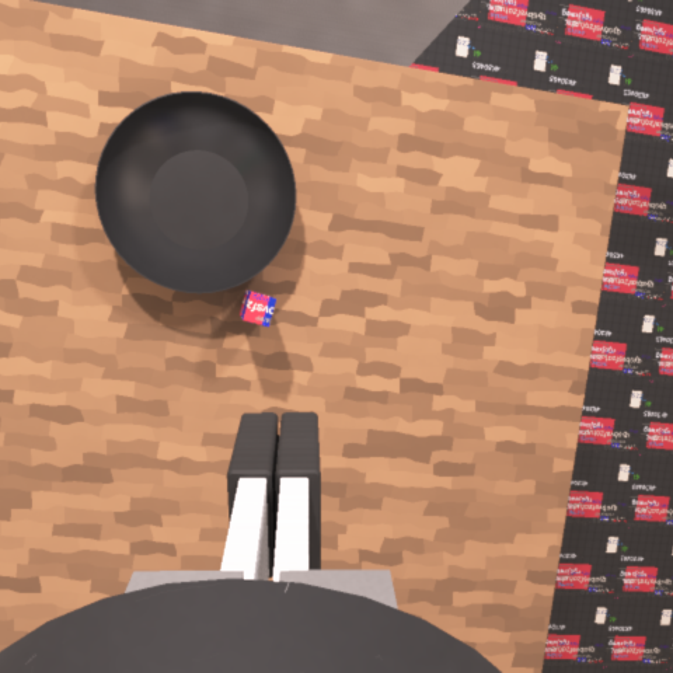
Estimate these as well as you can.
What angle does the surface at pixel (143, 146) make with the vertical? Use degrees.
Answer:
48
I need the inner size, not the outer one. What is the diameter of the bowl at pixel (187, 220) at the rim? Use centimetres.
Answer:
14.6
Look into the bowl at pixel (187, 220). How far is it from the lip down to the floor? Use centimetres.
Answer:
3.7
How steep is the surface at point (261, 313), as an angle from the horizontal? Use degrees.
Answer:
0
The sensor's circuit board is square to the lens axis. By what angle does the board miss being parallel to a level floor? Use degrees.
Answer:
13
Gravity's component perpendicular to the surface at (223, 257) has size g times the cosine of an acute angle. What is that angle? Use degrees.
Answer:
38
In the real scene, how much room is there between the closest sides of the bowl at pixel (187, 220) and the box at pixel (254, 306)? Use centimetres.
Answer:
0.7
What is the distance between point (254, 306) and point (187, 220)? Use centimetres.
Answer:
10.7
